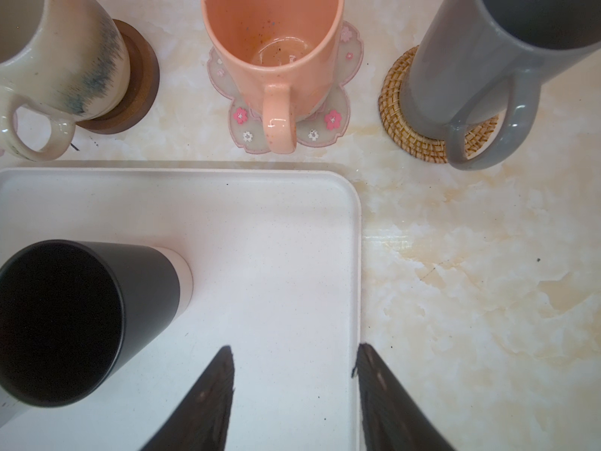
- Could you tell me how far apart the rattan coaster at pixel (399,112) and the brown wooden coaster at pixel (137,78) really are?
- ~254 mm
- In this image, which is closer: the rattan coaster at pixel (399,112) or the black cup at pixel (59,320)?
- the black cup
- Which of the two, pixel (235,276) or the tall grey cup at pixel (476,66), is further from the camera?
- pixel (235,276)
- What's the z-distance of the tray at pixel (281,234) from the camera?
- ~238 mm
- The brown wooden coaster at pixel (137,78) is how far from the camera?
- ~239 mm
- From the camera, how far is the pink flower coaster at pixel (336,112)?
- ~240 mm
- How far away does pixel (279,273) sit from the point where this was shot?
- ~237 mm
